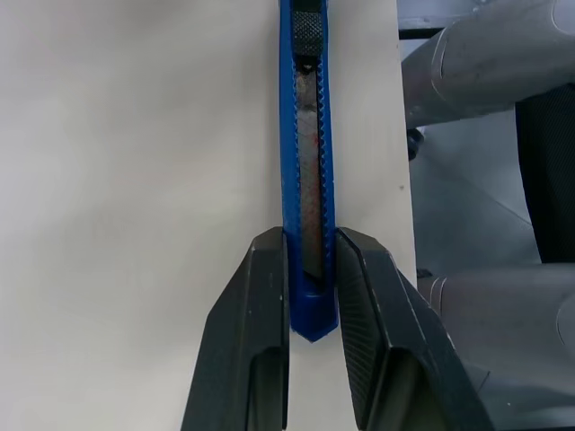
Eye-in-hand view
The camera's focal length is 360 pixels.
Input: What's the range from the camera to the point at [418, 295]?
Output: roughly 6.7 centimeters
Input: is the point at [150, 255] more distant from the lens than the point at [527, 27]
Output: no
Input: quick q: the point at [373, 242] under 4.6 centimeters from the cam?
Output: no
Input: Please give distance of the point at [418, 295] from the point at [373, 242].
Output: roughly 1.9 centimeters
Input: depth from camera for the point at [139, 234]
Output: roughly 10.5 centimeters
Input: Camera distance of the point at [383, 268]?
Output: roughly 7.2 centimeters
